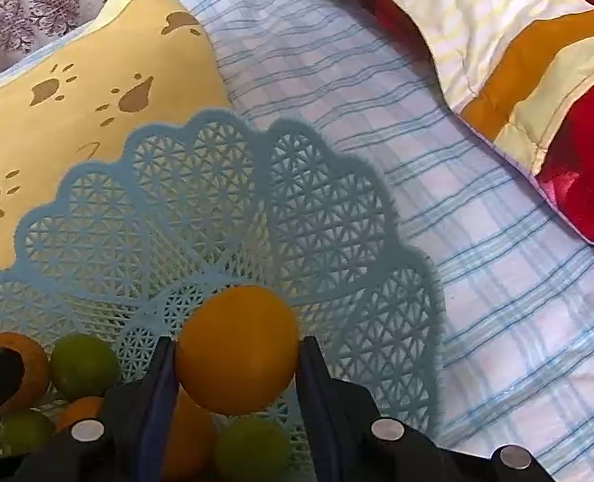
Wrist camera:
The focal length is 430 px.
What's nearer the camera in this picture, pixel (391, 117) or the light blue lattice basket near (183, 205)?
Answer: The light blue lattice basket near (183, 205)
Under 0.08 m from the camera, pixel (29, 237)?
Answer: No
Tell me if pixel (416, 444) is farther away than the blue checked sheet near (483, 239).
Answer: No
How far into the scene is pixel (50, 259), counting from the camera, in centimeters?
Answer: 19.7 cm
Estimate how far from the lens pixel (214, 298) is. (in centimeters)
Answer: 11.7 cm
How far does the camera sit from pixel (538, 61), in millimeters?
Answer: 205 mm
